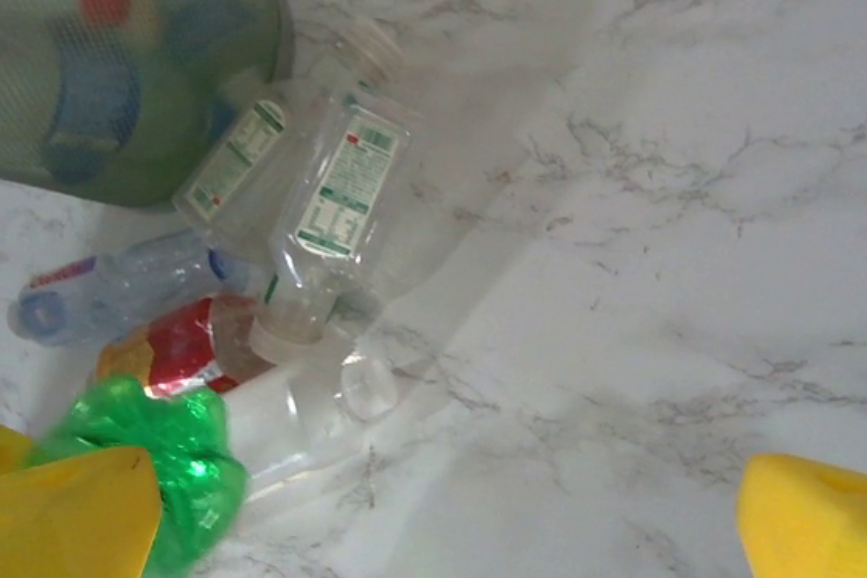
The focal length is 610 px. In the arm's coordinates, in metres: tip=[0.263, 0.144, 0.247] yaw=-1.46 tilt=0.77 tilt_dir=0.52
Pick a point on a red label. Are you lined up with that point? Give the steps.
Red label: at (181, 342)
Where the gripper would land if it went straight down: (620, 433)
Gap right in the picture ~ -0.230 m
Gap up in the picture ~ 0.048 m
Picture right, in the arm's axes = (cos(yaw), sin(yaw)) = (cos(-1.46), sin(-1.46)) = (0.111, -0.994)
Picture up, in the arm's axes = (-sin(yaw), cos(yaw)) = (0.994, 0.111)
Move = gap right * picture right + gap up * picture up = -0.230 * (0.111, -0.994) + 0.048 * (0.994, 0.111) = (0.022, 0.234) m
Target = tip + move = (0.263, 0.144) + (0.022, 0.234) = (0.285, 0.378) m
Distance to move = sqrt(0.022**2 + 0.234**2) = 0.235 m
Lined up (within 0.02 m)? 0.235 >= 0.02, so no
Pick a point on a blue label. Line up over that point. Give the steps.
Blue label: at (103, 297)
Where the gripper would land if it went straight down: (620, 433)
Gap right in the picture ~ -0.310 m
Gap up in the picture ~ 0.081 m
Picture right, in the arm's axes = (cos(yaw), sin(yaw)) = (cos(-1.46), sin(-1.46)) = (0.111, -0.994)
Picture up, in the arm's axes = (-sin(yaw), cos(yaw)) = (0.994, 0.111)
Move = gap right * picture right + gap up * picture up = -0.310 * (0.111, -0.994) + 0.081 * (0.994, 0.111) = (0.046, 0.317) m
Target = tip + move = (0.263, 0.144) + (0.046, 0.317) = (0.309, 0.461) m
Distance to move = sqrt(0.046**2 + 0.317**2) = 0.320 m
Lined up before the move (within 0.02 m)? 0.320 >= 0.02, so no
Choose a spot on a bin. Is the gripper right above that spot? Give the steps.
Bin: at (103, 41)
Where the gripper would land if it went straight down: (620, 433)
Gap right in the picture ~ -0.219 m
Gap up in the picture ~ 0.187 m
Picture right, in the arm's axes = (cos(yaw), sin(yaw)) = (cos(-1.46), sin(-1.46)) = (0.111, -0.994)
Picture up, in the arm's axes = (-sin(yaw), cos(yaw)) = (0.994, 0.111)
Move = gap right * picture right + gap up * picture up = -0.219 * (0.111, -0.994) + 0.187 * (0.994, 0.111) = (0.162, 0.238) m
Target = tip + move = (0.263, 0.144) + (0.162, 0.238) = (0.425, 0.382) m
Distance to move = sqrt(0.162**2 + 0.238**2) = 0.288 m
Lined up (within 0.02 m)? 0.288 >= 0.02, so no
